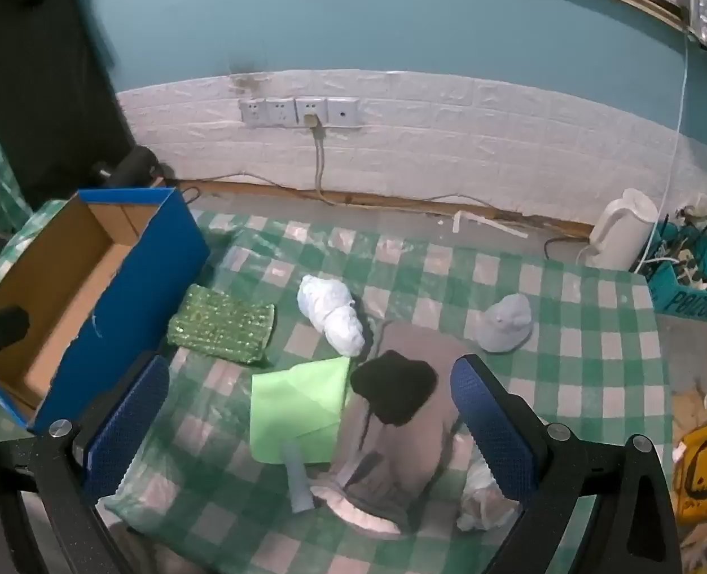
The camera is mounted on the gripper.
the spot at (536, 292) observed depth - 382 millimetres.
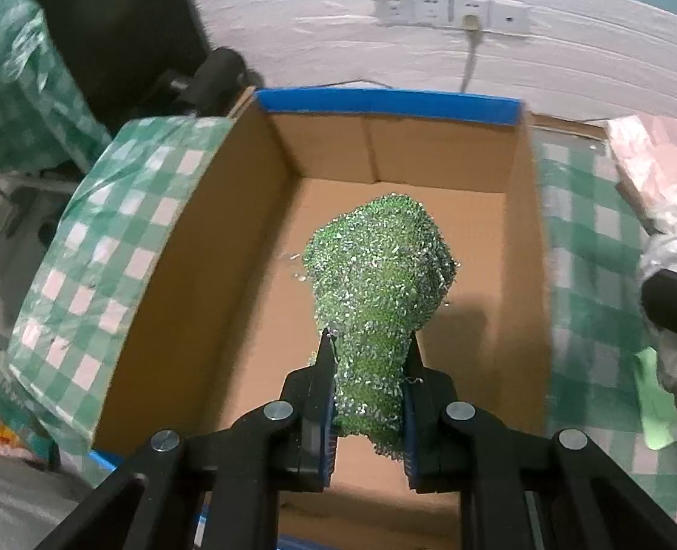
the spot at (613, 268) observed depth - 268 millimetres.
